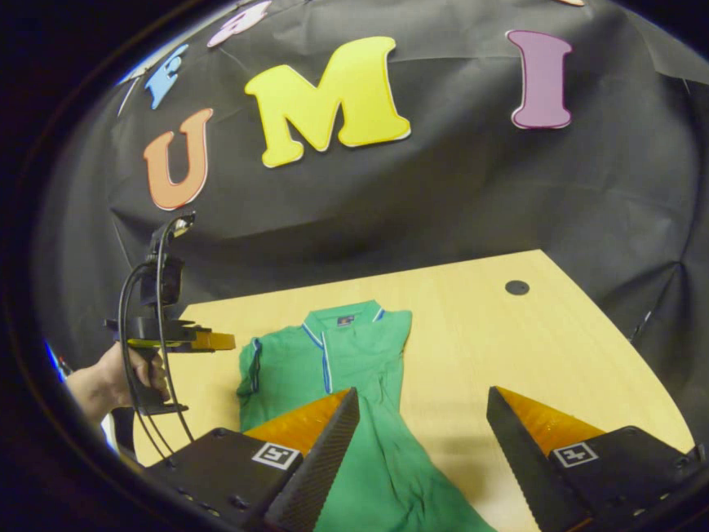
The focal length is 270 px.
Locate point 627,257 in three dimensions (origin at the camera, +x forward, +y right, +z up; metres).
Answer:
(0.377, 0.655, 0.040)

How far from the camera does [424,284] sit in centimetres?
56.6

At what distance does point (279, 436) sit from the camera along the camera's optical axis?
0.09m

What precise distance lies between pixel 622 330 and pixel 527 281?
0.48 m

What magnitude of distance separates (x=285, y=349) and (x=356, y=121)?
53.3cm

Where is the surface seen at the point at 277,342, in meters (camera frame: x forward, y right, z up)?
(0.510, -0.167, -0.173)

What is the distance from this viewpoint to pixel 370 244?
0.63 m

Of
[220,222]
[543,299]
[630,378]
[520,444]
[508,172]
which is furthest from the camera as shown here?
[220,222]

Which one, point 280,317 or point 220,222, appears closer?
point 280,317

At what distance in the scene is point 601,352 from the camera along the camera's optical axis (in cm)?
26.3

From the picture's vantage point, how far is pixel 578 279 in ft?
1.62

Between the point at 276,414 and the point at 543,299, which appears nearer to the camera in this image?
the point at 276,414

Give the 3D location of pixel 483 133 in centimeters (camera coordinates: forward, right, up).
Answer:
(42.5, 24.1, 31.8)

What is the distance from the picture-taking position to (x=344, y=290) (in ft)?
2.04

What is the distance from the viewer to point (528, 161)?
43.7cm

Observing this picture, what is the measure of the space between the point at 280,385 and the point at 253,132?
1.994 ft

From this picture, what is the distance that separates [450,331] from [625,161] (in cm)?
64.1

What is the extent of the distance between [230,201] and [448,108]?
564mm

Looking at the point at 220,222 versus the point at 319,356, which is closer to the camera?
the point at 319,356

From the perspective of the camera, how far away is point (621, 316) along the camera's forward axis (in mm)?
446

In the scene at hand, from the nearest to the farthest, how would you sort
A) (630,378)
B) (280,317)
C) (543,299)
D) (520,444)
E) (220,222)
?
(520,444) < (630,378) < (543,299) < (280,317) < (220,222)

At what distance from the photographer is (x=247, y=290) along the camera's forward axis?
790 millimetres

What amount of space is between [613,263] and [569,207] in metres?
0.21
